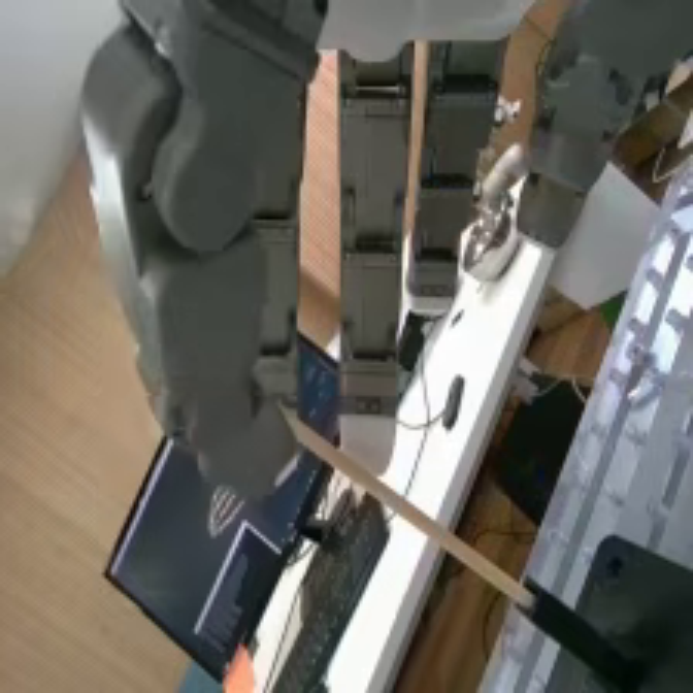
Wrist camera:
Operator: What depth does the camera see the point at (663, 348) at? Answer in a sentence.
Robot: The point at (663, 348) sits 217 millimetres from the camera.
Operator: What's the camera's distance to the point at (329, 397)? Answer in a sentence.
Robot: Measured from the camera, the point at (329, 397) is 860 millimetres away.
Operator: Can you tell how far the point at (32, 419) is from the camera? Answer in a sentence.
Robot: Looking through the camera, the point at (32, 419) is about 2417 millimetres away.
